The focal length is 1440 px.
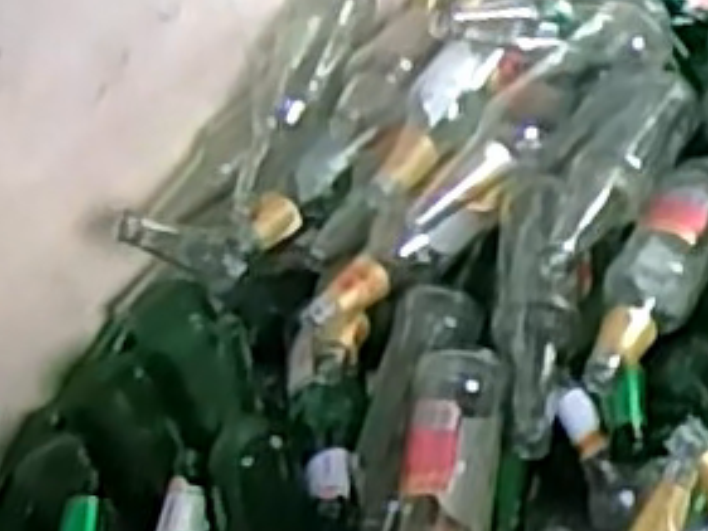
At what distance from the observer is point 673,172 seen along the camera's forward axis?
44.47 inches

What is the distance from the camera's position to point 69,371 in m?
1.277

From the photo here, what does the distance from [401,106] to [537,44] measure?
12.7 centimetres

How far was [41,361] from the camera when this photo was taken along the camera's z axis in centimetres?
126.5

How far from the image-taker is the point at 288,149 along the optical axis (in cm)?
121.9

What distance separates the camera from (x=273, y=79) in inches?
48.95

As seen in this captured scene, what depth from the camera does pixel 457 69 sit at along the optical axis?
1.222 metres

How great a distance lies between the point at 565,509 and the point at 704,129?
35.2cm

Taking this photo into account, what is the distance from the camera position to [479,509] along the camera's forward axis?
3.385 feet

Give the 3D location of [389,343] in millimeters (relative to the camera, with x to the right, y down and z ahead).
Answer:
(29, 61, 1130)

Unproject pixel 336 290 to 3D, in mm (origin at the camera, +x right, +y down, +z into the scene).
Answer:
(-12, 19, 1108)

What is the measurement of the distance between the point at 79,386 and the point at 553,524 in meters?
0.418

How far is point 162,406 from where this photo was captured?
3.924ft

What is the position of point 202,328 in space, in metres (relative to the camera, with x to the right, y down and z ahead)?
(-0.124, 0.053, 1.222)

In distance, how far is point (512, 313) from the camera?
3.537 feet
